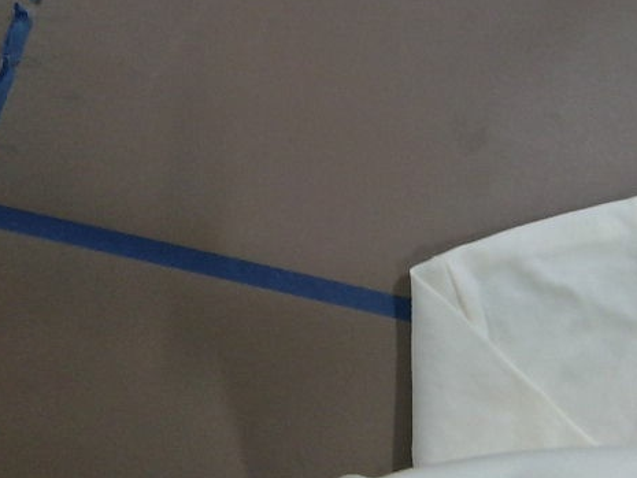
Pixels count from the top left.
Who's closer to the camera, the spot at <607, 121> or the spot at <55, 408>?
Looks like the spot at <55, 408>.
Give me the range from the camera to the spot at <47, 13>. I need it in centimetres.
Somewhere near 29.2 centimetres.
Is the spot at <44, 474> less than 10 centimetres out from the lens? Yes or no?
No
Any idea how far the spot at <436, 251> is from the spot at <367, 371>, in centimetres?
I'd say 6.3 centimetres.
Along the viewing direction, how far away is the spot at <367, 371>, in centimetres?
Its depth is about 27.8 centimetres.
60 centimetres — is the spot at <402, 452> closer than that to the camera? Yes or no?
Yes
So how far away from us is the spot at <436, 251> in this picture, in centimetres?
The spot at <436, 251> sits about 29.3 centimetres away.
